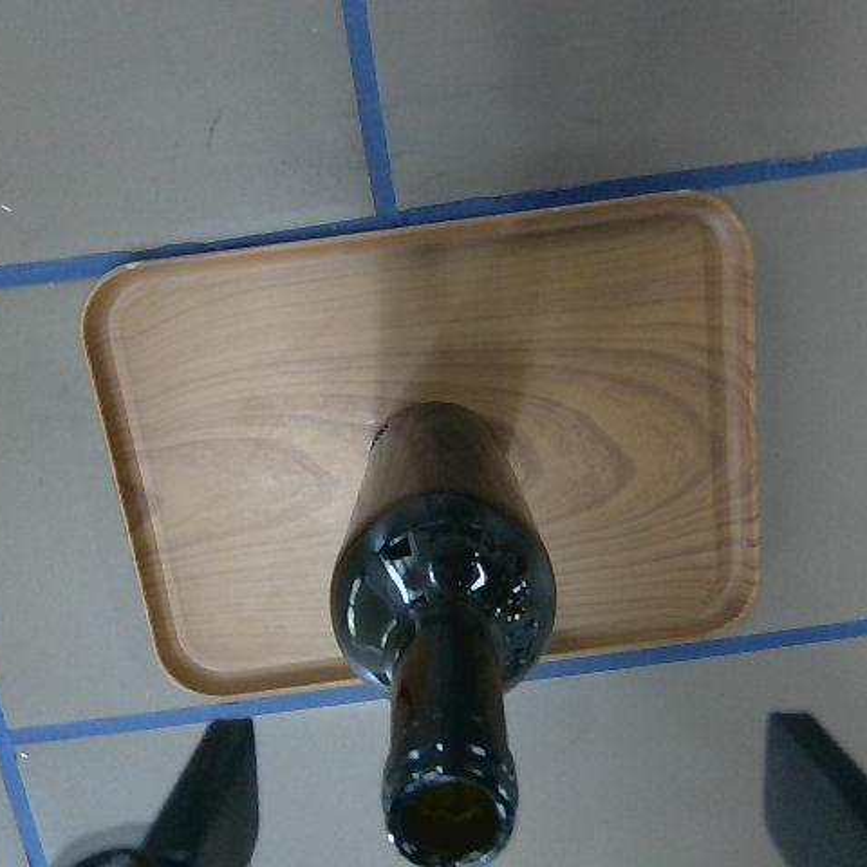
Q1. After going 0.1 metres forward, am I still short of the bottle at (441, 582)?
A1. No.

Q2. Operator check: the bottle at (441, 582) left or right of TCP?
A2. Left.

